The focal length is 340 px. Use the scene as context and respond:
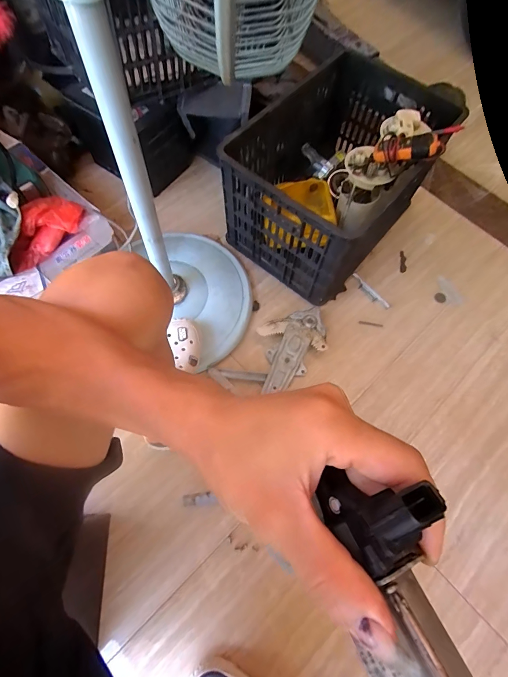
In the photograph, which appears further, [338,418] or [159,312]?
[159,312]

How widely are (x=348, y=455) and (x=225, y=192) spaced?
0.705 meters

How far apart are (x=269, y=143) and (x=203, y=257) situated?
32.4 cm

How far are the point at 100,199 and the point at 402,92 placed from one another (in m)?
0.826

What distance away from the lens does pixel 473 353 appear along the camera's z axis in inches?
31.97

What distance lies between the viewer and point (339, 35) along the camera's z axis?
3.667 feet

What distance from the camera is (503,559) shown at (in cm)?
64.4

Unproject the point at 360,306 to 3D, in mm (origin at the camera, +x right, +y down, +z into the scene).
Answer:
(264, -80, 846)

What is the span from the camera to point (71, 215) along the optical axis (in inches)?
28.93

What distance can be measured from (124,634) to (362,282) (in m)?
0.878

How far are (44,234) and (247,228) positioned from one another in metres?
0.438

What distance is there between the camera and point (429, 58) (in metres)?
1.208

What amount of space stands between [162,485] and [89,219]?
594mm

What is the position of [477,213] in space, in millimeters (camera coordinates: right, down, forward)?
(643, -359, 977)

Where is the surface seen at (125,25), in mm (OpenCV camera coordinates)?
(-235, -574, 623)

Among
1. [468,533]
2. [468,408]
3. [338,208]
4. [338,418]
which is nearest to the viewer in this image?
[338,418]

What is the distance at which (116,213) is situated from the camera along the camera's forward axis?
3.049 feet

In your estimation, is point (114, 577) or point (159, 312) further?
point (114, 577)

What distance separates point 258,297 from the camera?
85.9 cm

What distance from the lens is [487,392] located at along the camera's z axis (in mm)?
783

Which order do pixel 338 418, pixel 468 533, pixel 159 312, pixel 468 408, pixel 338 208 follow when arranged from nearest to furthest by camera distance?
pixel 338 418 → pixel 159 312 → pixel 468 533 → pixel 468 408 → pixel 338 208

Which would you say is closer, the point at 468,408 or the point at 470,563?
the point at 470,563

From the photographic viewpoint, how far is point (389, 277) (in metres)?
0.883
